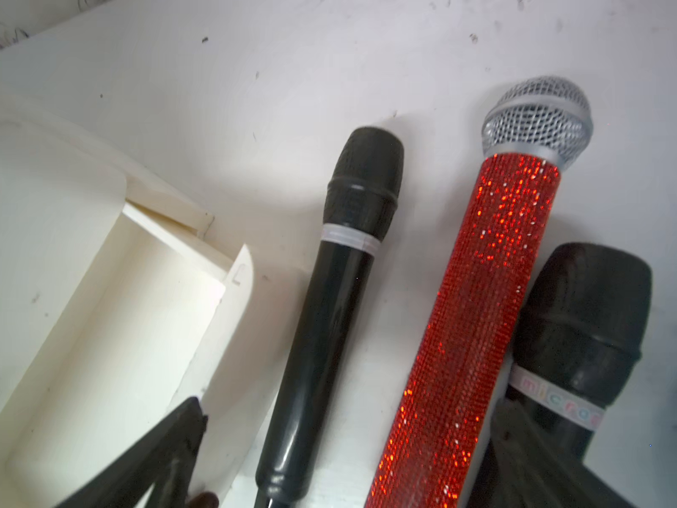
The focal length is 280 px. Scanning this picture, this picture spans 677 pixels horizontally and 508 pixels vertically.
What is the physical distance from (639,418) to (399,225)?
5.99 inches

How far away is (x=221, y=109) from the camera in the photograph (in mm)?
270

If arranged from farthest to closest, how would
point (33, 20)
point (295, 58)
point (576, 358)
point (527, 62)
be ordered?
point (33, 20)
point (295, 58)
point (527, 62)
point (576, 358)

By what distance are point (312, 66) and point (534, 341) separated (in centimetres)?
25.2

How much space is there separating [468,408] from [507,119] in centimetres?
12.9

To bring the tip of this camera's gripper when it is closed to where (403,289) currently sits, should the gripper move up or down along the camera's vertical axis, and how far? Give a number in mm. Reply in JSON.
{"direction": "up", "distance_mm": 29}

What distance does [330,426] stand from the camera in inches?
7.11

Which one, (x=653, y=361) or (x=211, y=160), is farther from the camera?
(x=211, y=160)

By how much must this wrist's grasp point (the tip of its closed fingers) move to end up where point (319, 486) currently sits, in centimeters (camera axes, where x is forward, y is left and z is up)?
(8.0, 1.4, -8.3)

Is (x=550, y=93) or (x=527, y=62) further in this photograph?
(x=527, y=62)

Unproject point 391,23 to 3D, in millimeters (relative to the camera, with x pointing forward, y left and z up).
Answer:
(234, -44, 178)

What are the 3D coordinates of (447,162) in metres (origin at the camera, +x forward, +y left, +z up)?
(0.193, -0.074, 0.058)

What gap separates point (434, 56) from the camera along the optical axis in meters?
0.215

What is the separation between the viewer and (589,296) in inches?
4.69

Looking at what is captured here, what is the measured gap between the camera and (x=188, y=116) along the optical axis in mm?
282

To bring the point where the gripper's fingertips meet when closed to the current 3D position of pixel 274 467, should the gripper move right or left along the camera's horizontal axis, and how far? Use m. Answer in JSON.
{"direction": "left", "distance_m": 0.037}

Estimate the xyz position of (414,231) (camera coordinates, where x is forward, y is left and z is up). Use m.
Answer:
(0.190, -0.051, 0.014)

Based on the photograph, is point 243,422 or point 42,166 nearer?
point 42,166

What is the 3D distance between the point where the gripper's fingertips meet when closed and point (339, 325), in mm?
68

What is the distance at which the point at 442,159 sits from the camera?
0.195m

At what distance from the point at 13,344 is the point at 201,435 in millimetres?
138

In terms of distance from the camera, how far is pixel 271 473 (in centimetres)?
15.6

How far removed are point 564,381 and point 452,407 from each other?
0.047 meters

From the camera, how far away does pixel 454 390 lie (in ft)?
0.409

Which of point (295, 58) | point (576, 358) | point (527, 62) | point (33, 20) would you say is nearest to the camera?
point (576, 358)

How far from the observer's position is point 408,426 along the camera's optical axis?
0.131 meters

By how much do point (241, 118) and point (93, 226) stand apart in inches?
5.83
